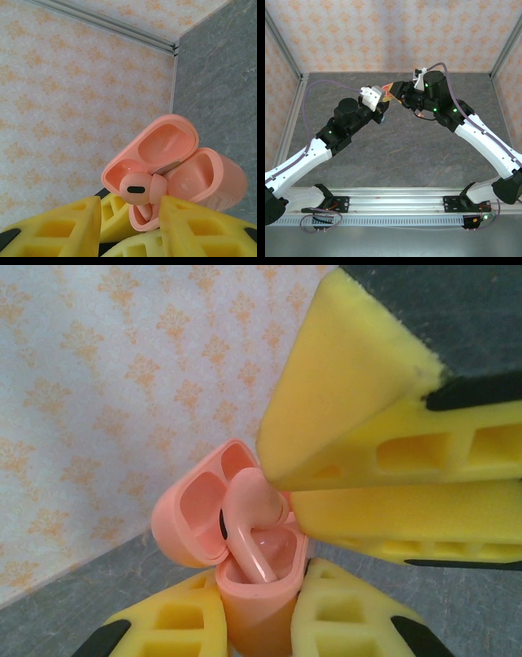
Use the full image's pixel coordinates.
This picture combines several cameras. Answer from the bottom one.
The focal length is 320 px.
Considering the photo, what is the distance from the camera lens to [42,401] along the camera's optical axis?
448mm

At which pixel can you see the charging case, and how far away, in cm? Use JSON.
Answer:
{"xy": [252, 617], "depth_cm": 7.0}

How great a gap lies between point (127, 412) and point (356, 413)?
539 millimetres

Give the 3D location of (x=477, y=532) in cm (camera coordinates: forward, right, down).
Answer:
(7.3, 5.1, 1.6)

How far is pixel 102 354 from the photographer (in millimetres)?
475

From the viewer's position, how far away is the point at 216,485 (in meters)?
0.091

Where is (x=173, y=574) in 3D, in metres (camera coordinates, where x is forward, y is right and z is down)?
(0.522, -0.137, 0.183)

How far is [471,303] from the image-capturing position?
41 millimetres

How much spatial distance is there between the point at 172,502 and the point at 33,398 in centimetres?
48.1

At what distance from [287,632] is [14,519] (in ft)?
1.802

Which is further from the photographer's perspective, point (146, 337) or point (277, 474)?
point (146, 337)

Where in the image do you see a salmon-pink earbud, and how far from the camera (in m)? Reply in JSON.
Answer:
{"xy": [244, 511], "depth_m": 0.081}

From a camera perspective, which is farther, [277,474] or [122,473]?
[122,473]

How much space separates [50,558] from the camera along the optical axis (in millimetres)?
529

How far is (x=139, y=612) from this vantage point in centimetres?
6.5

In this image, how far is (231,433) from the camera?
0.685 metres

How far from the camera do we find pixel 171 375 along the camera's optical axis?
0.556 m

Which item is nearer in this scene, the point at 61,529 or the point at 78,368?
the point at 78,368
